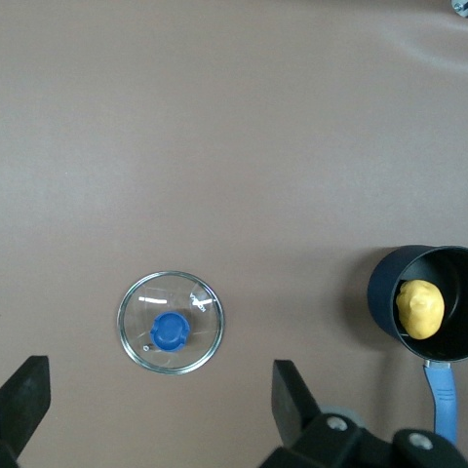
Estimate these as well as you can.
**How much farther forward along the tool axis is the blue knob located at x=170, y=331 than the fingertips? In centimetres, please. Round it. Don't use digits.**
thirty-eight centimetres

